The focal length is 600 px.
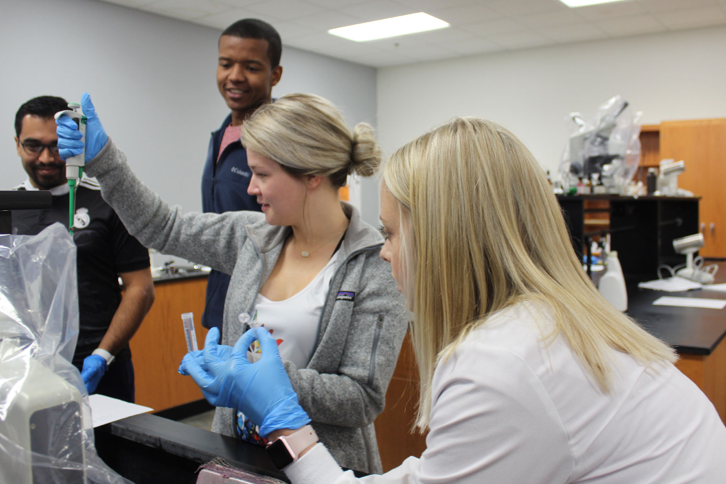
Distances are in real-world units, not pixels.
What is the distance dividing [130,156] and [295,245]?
3.89 metres

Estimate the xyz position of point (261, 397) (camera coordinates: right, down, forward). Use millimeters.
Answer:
(-162, 248, 955)

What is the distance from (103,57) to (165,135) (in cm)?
76

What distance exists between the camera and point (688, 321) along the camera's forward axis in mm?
2251

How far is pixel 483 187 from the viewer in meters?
0.76

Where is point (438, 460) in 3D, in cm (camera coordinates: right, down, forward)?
(9, 25, 68)

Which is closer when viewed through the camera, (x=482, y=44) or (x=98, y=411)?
(x=98, y=411)

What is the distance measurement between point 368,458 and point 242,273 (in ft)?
1.61

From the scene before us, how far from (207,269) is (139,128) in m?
1.75

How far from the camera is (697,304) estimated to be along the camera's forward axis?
2630mm

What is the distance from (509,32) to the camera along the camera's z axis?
18.9 feet

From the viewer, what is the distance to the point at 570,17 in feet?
17.2

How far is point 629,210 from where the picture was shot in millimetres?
3447

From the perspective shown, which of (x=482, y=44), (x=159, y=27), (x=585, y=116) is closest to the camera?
(x=585, y=116)

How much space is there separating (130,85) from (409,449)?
376 cm

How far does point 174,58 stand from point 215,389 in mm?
4706

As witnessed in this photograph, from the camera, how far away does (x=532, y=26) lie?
554 centimetres

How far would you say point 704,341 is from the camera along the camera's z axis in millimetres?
1904

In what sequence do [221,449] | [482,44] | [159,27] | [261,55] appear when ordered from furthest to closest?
[482,44], [159,27], [261,55], [221,449]

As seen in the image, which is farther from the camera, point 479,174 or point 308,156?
point 308,156

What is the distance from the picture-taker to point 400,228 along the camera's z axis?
845 mm

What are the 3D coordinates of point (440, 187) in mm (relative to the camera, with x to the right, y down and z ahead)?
(99, -70, 766)

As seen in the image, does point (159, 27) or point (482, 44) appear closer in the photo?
point (159, 27)
